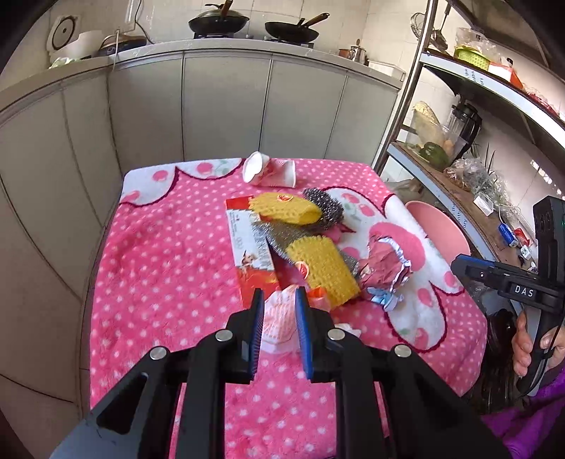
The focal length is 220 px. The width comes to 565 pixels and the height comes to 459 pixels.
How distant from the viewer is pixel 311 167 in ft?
1.379

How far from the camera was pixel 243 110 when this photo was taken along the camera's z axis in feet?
2.951

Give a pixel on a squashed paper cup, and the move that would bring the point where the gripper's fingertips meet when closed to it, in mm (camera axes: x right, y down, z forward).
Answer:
(270, 172), offset (-17, -146, 218)

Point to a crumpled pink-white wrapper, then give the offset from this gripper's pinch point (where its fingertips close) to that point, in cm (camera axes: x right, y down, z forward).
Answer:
(279, 316), offset (-0.1, 2.4, 3.1)

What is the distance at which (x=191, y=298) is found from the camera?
20.7cm

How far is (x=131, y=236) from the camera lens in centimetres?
23.4

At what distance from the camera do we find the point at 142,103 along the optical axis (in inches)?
27.52

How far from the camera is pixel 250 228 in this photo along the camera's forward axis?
0.255m

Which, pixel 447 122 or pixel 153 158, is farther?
pixel 153 158

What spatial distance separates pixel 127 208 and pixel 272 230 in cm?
22.4

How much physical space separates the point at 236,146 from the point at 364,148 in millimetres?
793

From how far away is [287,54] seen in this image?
0.716m

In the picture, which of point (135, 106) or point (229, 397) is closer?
point (229, 397)

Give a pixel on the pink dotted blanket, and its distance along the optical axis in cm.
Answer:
[170, 254], 23.7 cm

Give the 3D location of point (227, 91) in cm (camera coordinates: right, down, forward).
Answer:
(-24.3, -67.7, 80.3)

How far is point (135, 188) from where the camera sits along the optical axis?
295mm

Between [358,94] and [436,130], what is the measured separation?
58.5 cm

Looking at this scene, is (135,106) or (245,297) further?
(135,106)

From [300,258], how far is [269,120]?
3.220ft

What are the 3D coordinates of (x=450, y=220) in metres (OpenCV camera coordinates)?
(0.480, -0.055, 0.476)
